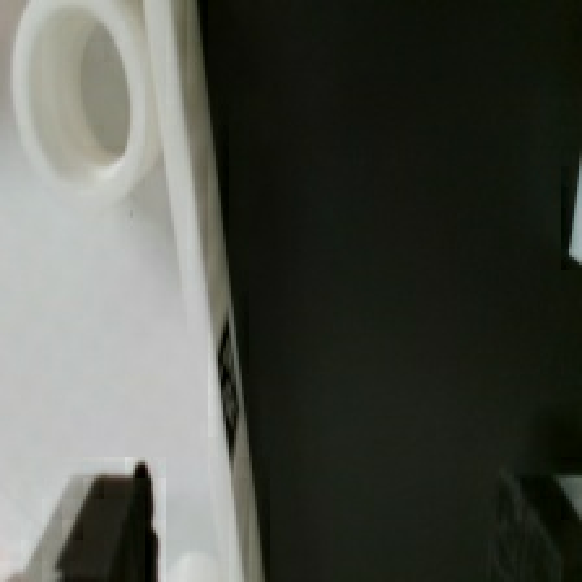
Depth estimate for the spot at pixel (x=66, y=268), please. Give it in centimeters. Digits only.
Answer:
13.9
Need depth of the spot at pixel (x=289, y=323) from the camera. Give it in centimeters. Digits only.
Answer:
14.6
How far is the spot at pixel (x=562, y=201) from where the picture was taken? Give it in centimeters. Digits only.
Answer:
14.1
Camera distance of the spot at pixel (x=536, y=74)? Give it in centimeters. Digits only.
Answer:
13.3
